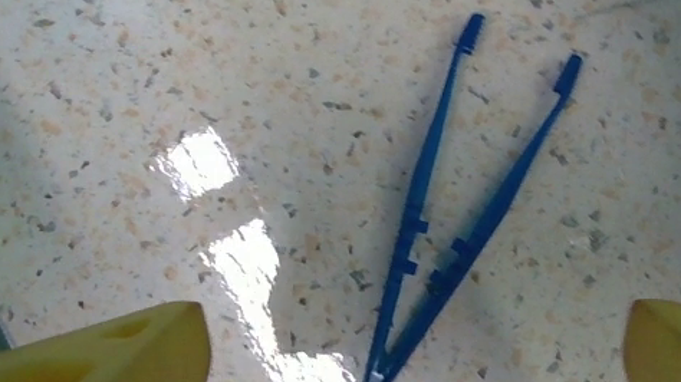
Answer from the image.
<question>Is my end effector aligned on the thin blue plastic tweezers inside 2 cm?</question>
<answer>no</answer>
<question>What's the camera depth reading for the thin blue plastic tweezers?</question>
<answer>around 13.6 cm</answer>
